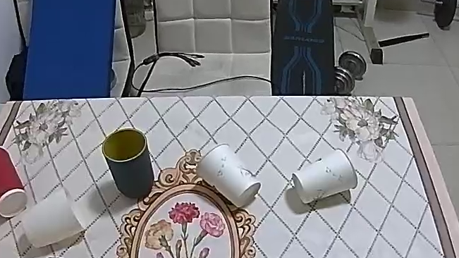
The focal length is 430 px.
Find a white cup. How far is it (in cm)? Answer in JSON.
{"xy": [223, 170], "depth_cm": 66.7}
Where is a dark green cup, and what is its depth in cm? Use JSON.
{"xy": [125, 151], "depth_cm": 66.7}
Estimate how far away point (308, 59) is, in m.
1.923
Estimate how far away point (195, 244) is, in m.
0.636
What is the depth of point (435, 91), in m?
2.044
